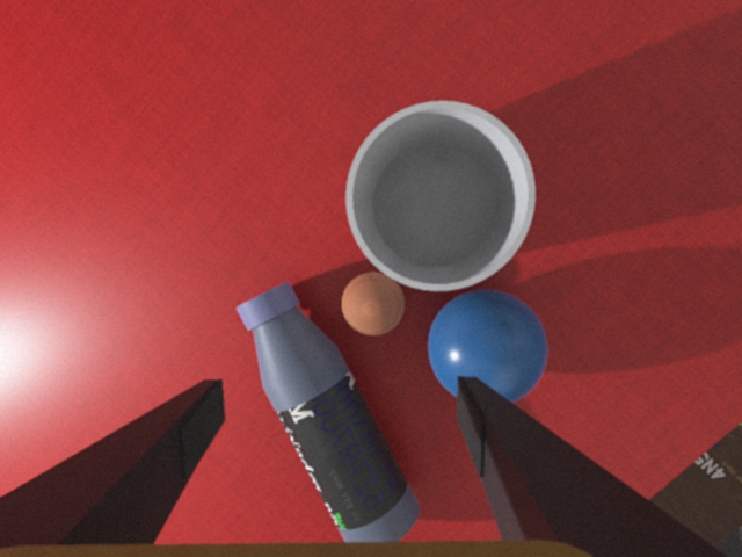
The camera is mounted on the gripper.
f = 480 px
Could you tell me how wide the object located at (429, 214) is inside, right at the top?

about 0.068 m

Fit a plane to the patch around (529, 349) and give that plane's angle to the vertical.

about 55 deg

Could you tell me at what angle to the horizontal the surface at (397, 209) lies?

about 0 deg

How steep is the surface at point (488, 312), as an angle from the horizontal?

about 48 deg

